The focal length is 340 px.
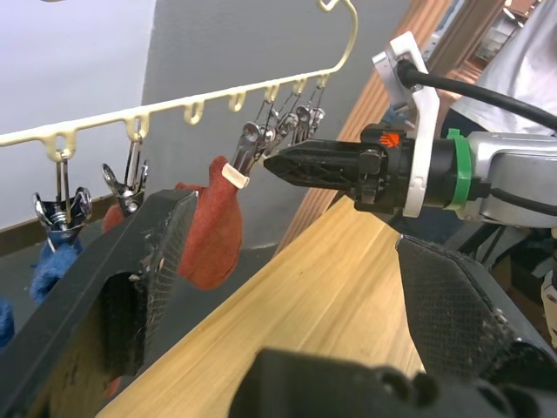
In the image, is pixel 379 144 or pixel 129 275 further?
pixel 379 144

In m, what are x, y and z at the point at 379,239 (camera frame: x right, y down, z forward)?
(0.161, 0.050, 0.547)

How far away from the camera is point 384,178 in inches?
8.98

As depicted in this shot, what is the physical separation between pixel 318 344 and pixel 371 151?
237mm

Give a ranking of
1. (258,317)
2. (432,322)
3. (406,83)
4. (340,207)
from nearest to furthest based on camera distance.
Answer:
1. (432,322)
2. (406,83)
3. (258,317)
4. (340,207)

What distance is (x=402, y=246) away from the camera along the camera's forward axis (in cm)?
10.7

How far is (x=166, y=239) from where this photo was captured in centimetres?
7.2

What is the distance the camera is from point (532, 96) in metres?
0.920

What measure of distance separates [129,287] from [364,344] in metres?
0.379

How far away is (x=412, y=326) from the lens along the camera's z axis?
0.093 m

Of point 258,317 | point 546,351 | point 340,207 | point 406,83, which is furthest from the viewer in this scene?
point 340,207

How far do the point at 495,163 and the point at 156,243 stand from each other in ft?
0.729

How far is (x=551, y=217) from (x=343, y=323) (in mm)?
250

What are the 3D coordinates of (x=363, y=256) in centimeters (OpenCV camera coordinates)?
(12.5, 7.1, 50.4)

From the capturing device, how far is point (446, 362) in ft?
0.254

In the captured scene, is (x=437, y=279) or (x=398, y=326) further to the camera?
(x=398, y=326)

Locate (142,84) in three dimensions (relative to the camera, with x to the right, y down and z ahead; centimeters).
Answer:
(-35.4, -32.2, 88.8)

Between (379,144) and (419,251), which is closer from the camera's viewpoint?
(419,251)

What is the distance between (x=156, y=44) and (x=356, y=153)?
775mm

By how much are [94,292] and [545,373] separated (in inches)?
3.27

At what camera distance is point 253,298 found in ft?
1.237

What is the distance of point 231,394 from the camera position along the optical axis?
297 mm

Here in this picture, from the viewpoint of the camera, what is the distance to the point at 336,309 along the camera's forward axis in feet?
1.355
